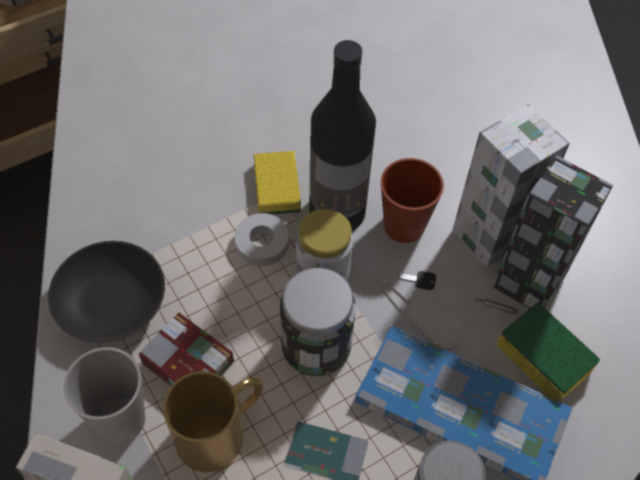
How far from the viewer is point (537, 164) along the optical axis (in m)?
0.966

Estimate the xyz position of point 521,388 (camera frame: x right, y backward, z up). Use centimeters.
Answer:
(23.4, -102.2, -17.3)

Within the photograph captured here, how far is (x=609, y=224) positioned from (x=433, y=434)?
39.2cm

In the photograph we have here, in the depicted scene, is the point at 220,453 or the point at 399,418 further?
the point at 399,418

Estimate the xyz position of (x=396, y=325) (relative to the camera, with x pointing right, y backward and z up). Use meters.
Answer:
(0.094, -1.085, -0.105)

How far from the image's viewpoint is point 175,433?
901 millimetres

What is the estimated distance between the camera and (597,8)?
2232 mm

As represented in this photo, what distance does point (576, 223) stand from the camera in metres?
0.926

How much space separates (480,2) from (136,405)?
84.1 cm

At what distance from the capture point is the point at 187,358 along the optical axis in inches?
40.27

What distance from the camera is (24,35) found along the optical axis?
1599 mm

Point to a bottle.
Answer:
[342,141]

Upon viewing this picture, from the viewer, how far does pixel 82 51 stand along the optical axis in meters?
1.313

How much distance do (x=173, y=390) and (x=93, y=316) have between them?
0.202m

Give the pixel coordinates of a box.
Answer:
(184,351)

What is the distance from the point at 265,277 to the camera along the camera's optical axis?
111.7 cm

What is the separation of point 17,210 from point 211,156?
828 millimetres

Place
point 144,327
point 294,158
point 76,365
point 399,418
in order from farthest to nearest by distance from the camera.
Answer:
1. point 294,158
2. point 144,327
3. point 399,418
4. point 76,365

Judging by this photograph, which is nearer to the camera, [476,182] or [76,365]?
[76,365]
